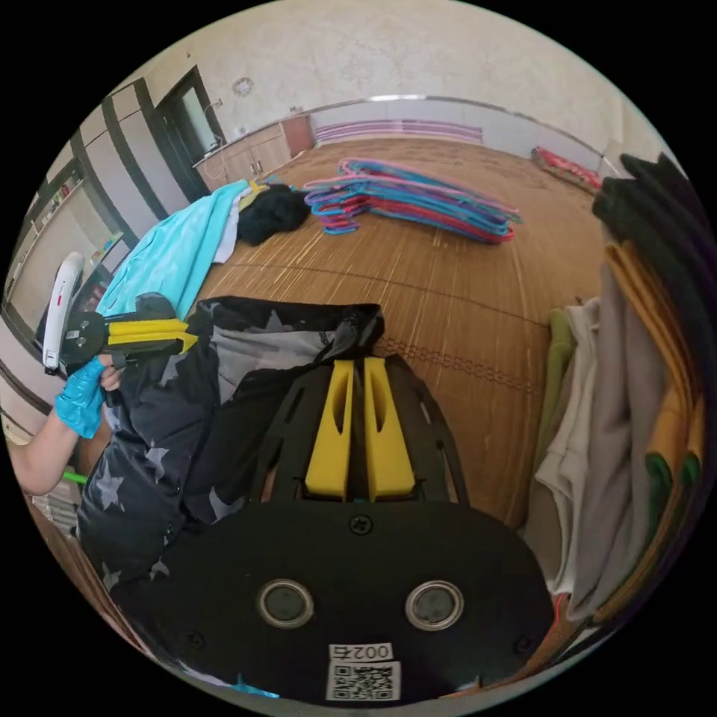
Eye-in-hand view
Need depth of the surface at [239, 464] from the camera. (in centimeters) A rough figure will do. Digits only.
17
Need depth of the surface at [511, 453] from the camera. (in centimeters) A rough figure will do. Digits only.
18
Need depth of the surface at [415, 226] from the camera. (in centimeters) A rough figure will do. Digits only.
37
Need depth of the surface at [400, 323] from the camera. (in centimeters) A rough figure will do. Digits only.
27
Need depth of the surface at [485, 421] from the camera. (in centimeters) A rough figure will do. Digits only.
20
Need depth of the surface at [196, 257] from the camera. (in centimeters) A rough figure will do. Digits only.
35
